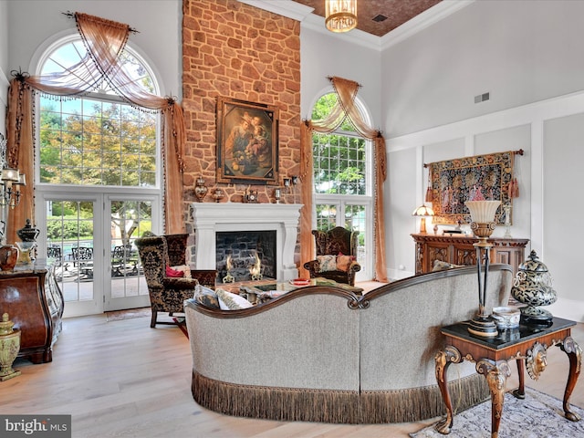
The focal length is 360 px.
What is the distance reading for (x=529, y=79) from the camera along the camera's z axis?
5316 mm

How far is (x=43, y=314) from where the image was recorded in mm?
3359

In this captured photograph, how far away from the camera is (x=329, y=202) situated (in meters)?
7.23

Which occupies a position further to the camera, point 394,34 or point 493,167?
point 394,34

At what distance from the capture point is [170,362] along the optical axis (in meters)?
3.36

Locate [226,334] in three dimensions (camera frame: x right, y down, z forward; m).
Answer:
(-0.43, 0.76, 2.39)

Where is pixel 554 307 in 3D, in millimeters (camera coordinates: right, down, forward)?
(3690, 1251, 5082)

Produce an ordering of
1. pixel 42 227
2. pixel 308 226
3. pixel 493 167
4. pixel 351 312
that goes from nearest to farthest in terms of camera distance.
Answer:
pixel 351 312 < pixel 42 227 < pixel 493 167 < pixel 308 226

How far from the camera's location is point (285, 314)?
7.44ft

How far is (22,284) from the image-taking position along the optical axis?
331 cm

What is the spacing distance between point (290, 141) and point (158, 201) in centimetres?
258

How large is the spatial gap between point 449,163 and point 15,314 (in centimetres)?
642

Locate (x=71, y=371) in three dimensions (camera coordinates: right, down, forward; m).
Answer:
(-1.92, 1.33, 3.15)

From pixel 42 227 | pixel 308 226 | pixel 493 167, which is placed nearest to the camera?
pixel 42 227

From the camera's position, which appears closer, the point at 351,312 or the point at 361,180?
the point at 351,312

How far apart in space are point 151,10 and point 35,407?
5.37 metres

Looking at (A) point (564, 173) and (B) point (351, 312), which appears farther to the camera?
(A) point (564, 173)

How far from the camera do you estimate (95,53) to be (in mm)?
5020

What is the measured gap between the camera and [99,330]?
4336mm

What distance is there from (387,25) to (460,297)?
651 centimetres

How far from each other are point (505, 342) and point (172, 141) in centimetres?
503

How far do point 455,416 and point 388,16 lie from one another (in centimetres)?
679

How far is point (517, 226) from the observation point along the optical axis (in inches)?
215
